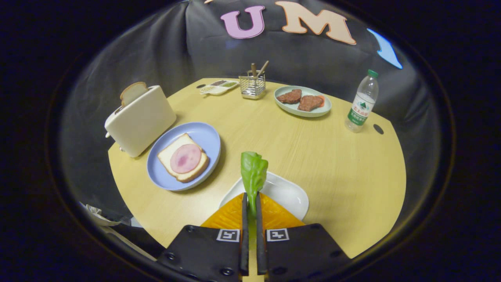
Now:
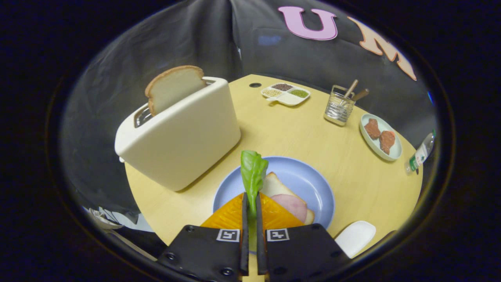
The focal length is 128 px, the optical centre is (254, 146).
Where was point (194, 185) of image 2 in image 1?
[148, 151]
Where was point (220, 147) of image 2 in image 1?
[161, 124]
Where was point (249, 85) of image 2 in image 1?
[196, 87]
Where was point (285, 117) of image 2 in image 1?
[211, 102]
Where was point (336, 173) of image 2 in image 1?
[239, 130]
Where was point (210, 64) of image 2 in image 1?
[169, 75]
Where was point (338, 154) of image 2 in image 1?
[245, 118]
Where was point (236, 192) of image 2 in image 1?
[166, 147]
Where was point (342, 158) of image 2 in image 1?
[248, 120]
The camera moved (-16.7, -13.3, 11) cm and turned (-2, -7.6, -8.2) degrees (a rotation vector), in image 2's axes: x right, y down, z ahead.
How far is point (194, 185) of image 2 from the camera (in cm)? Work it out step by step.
In image 1: (148, 151)
Lens distortion: too large to triangulate
Estimated depth ≈ 24.1 cm
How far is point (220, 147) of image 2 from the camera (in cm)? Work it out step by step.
In image 1: (161, 124)
Lens distortion: too large to triangulate
Estimated depth ≈ 24.9 cm
